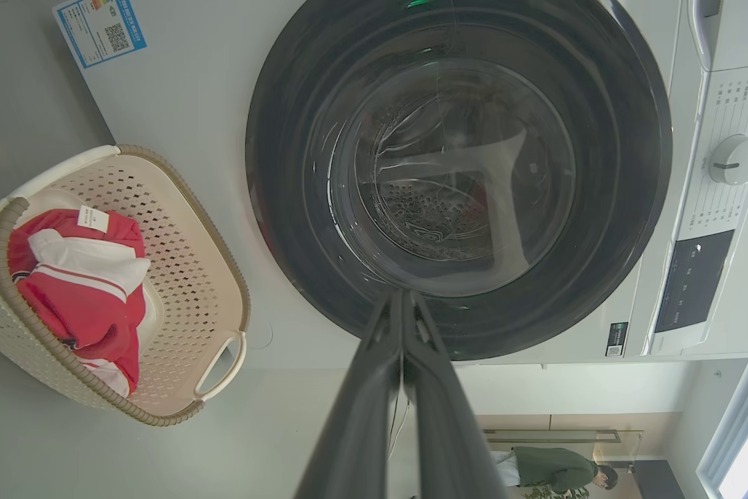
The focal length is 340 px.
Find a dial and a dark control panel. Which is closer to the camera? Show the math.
Dial: at (727, 159), depth ~ 32.0 cm
Dark control panel: at (691, 280), depth ~ 39.3 cm
Depths: 32.0 < 39.3
Closer to the camera: dial
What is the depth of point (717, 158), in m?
0.328
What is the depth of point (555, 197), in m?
0.415
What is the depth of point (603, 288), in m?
0.401
